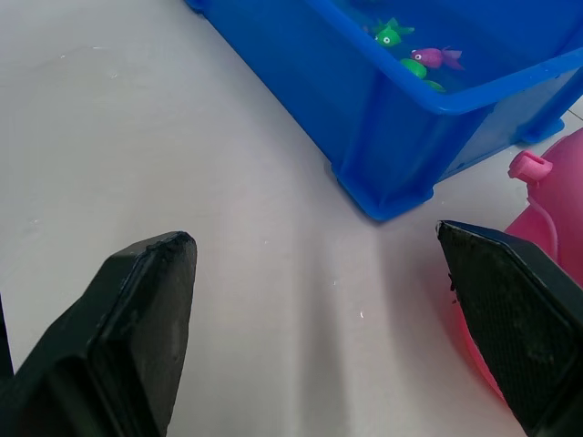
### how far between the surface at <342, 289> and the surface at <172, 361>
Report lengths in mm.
~126mm

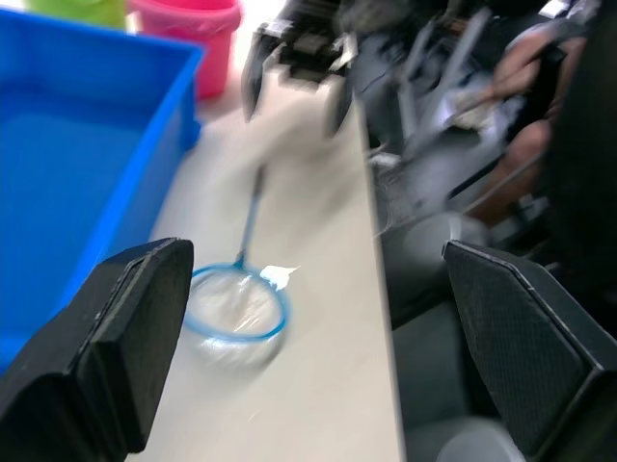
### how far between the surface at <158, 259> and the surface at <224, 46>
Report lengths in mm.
~370mm

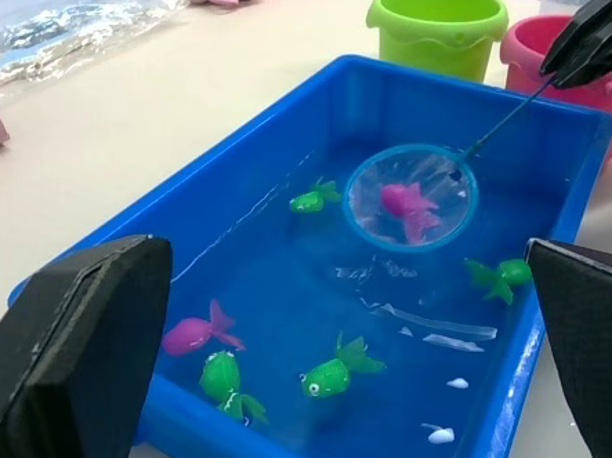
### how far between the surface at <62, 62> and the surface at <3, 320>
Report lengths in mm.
~655mm

